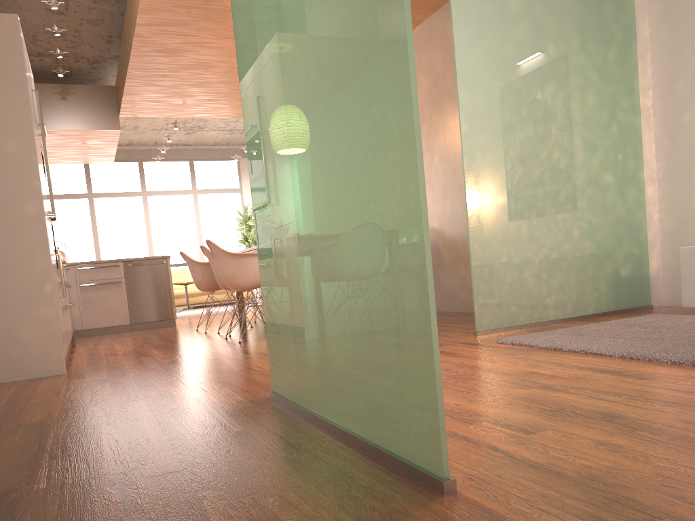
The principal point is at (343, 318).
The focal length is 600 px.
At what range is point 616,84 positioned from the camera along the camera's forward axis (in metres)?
4.24

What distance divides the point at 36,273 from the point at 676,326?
151 inches

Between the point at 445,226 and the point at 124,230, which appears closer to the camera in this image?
the point at 445,226

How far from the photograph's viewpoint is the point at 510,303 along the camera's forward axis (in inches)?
155

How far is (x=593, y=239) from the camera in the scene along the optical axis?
4211 mm

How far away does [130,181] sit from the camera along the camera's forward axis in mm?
12113

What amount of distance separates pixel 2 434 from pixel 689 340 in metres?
3.00

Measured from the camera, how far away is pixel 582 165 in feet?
13.6

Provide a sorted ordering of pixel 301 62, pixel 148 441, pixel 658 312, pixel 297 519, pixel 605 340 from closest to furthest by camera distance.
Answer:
1. pixel 297 519
2. pixel 301 62
3. pixel 148 441
4. pixel 605 340
5. pixel 658 312

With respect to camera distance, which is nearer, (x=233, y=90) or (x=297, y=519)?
(x=297, y=519)

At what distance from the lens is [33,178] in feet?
12.5

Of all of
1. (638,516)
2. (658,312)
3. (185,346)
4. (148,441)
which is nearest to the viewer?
(638,516)

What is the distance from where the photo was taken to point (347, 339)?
1.70 m

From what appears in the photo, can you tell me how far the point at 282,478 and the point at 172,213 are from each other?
11.8 meters

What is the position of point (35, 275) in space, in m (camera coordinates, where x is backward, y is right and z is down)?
(-3.83, -1.96, -0.28)

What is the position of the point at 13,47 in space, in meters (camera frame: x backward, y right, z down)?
(-3.73, -2.05, -1.69)

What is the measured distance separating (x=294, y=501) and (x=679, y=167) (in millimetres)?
4193

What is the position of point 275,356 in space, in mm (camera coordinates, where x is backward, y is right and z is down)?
(-2386, -268, 151)

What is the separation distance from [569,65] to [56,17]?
5203mm

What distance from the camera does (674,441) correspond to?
1482 mm

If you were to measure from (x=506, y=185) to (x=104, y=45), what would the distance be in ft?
18.1

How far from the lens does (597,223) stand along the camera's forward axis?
422cm

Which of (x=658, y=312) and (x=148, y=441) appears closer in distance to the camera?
(x=148, y=441)
